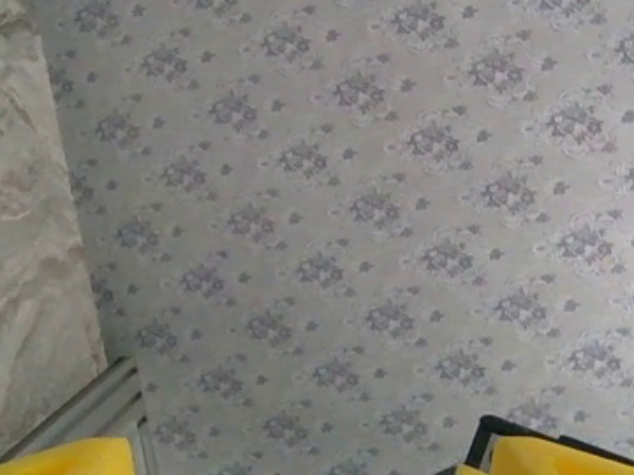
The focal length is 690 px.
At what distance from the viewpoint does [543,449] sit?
0.086 meters

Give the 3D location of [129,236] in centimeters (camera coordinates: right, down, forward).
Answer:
(-19.8, -0.1, 72.2)

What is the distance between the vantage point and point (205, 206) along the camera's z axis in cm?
70.1

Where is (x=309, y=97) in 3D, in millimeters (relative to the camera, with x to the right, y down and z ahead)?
(-8, -135, 663)

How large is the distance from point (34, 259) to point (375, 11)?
38.6cm

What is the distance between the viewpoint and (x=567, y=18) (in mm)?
614

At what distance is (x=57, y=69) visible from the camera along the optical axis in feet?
2.290

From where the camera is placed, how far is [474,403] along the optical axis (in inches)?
27.39

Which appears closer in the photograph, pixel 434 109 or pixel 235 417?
pixel 434 109

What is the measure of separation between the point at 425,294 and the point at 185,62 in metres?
0.329

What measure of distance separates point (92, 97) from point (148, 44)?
0.082m

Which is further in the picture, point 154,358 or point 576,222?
point 154,358

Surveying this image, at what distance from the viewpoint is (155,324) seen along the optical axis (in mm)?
737

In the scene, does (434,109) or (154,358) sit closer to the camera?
(434,109)

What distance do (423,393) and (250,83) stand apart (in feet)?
1.155

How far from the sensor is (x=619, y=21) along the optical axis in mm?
608

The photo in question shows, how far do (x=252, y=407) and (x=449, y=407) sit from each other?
0.204 m

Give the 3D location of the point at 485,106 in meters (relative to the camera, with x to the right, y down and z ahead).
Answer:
(0.155, -0.121, 0.640)

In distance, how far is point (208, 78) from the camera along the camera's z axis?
0.675m

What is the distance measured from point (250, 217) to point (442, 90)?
0.224m

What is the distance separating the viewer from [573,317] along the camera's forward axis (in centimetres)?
66.4
